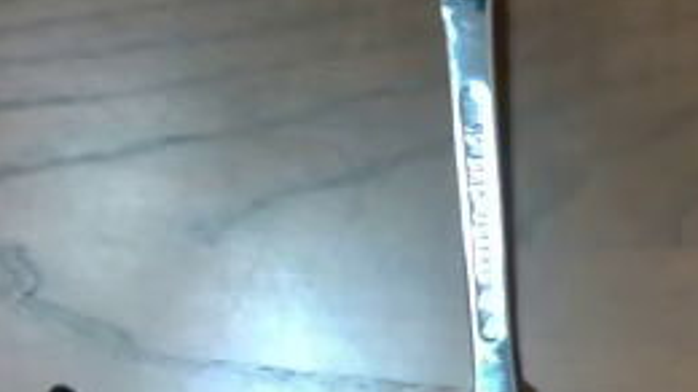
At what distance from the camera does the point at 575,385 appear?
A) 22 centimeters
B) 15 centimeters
A
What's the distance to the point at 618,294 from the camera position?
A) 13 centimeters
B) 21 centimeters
B
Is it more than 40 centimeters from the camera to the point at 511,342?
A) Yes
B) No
B
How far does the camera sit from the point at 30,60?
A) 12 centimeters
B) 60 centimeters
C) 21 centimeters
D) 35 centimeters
C
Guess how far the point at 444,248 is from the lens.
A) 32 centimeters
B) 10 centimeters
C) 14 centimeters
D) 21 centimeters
D
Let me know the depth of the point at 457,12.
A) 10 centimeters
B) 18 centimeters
B
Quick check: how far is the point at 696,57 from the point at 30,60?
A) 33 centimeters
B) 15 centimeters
B
